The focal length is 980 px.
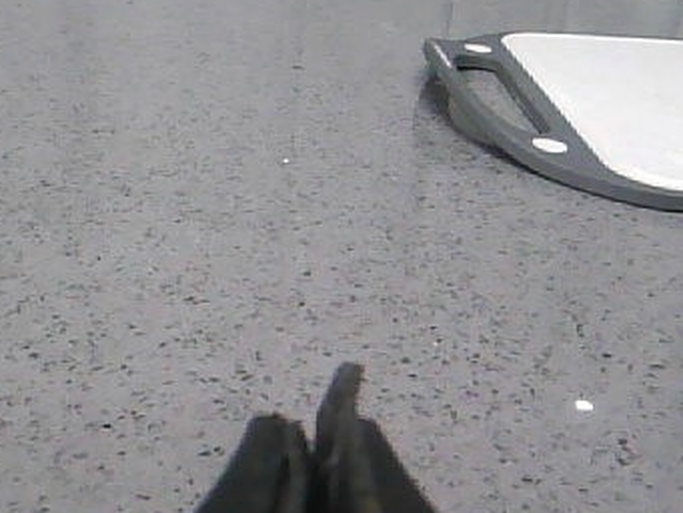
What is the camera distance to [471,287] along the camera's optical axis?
31.4 centimetres

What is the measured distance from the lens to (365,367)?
268mm

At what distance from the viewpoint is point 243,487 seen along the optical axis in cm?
10.0

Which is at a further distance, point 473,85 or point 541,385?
point 473,85

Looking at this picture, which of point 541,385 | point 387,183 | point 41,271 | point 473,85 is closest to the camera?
point 541,385

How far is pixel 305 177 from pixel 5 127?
12.9 cm

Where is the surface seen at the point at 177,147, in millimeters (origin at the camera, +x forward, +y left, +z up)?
(401, 67, 45)

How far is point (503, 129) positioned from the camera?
42.0cm

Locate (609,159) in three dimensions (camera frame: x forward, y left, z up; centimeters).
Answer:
(41.2, -11.2, 4.0)

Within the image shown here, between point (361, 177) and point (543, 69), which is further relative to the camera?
point (543, 69)

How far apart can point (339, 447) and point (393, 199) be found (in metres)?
0.26

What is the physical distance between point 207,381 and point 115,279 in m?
0.06

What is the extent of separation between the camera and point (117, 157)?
385 mm

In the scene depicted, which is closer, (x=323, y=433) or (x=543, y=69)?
(x=323, y=433)

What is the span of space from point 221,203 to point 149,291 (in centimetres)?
6.9

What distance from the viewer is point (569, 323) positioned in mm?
299

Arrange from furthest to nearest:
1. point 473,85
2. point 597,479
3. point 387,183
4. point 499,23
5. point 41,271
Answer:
1. point 499,23
2. point 473,85
3. point 387,183
4. point 41,271
5. point 597,479

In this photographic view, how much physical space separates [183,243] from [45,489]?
12.5 cm

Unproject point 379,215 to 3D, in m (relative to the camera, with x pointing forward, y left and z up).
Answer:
(0.358, -0.014, 0.015)

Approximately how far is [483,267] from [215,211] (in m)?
0.10

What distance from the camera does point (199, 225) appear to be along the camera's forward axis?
0.34m

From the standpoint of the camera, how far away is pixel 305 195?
1.210 feet

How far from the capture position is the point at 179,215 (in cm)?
34.4
